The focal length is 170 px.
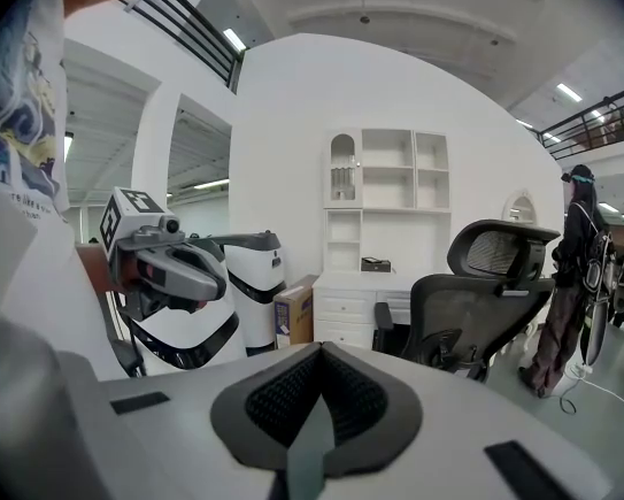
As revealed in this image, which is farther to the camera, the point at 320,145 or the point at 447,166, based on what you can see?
the point at 320,145

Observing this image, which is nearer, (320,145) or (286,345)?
(286,345)

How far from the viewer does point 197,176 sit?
11.893 feet

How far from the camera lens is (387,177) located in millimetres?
1367

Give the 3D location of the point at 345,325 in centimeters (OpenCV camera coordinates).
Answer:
(20.7, 47.9, 101.8)

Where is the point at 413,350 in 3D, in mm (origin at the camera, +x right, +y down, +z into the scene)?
(358, 356, 502)

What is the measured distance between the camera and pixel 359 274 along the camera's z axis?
1296 mm

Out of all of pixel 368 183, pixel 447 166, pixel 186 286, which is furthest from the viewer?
pixel 368 183

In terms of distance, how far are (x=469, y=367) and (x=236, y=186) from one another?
2.237 metres

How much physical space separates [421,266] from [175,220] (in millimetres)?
1612

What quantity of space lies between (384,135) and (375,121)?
0.701 ft

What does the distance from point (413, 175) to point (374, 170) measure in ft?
1.009

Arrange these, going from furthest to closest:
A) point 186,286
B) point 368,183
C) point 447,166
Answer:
point 368,183 > point 447,166 > point 186,286

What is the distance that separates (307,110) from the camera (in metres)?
1.451

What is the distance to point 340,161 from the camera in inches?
51.19

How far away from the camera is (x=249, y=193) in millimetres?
1718

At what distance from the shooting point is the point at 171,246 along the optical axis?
19.2cm

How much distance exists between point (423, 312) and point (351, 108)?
1.744 m

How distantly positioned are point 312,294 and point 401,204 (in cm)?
106.9

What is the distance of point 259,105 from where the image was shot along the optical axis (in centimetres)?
159.8

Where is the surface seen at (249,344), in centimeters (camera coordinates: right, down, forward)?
(-46.6, 68.7, 114.5)

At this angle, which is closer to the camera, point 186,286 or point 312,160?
point 186,286

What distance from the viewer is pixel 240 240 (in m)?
1.157
